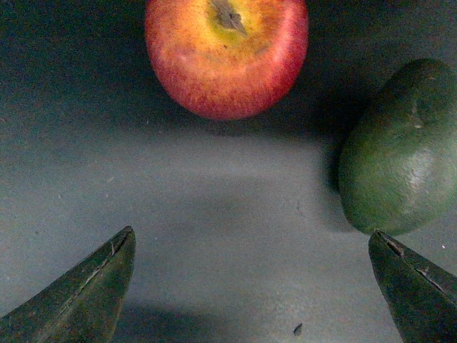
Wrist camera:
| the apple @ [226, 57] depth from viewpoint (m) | 0.113 |
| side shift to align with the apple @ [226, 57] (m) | left by 0.009 |
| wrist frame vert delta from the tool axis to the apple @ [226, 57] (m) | up by 0.054 |
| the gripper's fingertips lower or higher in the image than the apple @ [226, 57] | lower |
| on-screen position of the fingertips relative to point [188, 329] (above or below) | above |
